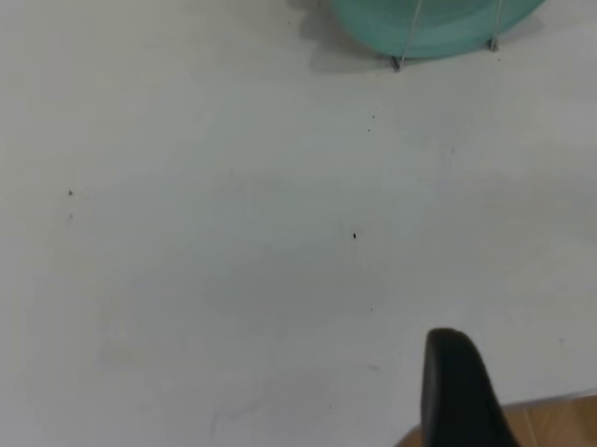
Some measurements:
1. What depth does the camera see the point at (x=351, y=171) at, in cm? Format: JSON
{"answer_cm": 49.7}
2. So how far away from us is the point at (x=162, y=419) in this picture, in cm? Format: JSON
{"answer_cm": 41.6}
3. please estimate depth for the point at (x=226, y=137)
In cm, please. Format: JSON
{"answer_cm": 51.4}
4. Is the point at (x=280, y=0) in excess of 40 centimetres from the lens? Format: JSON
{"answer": true}
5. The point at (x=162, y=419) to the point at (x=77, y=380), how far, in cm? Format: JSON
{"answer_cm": 6.3}
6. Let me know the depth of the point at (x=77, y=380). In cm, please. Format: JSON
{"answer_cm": 42.9}
